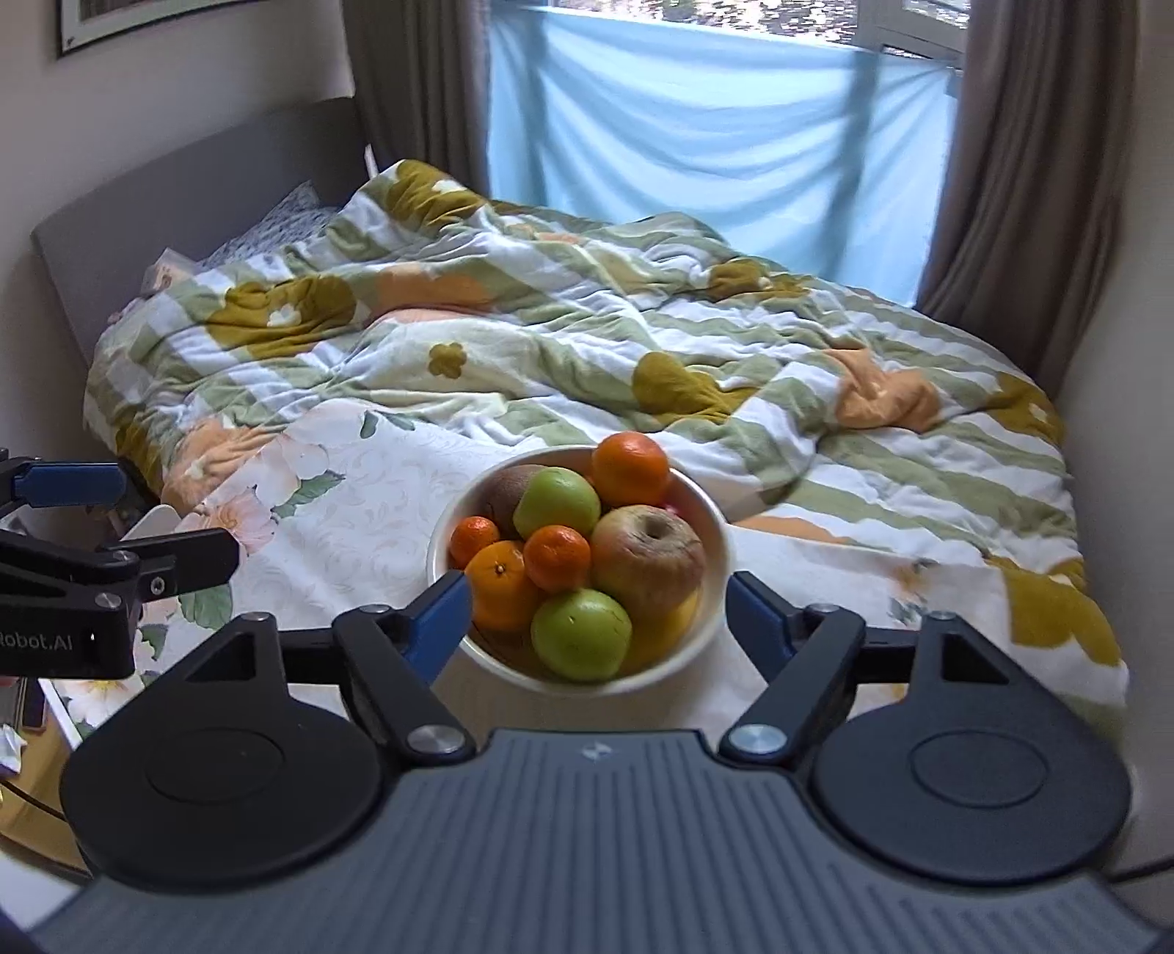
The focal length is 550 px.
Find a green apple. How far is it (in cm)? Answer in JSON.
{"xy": [580, 634], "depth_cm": 27.7}
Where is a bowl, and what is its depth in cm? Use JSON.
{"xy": [690, 501], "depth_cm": 38.3}
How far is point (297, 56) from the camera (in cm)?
113.8
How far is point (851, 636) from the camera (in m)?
0.08
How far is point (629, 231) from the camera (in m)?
1.23
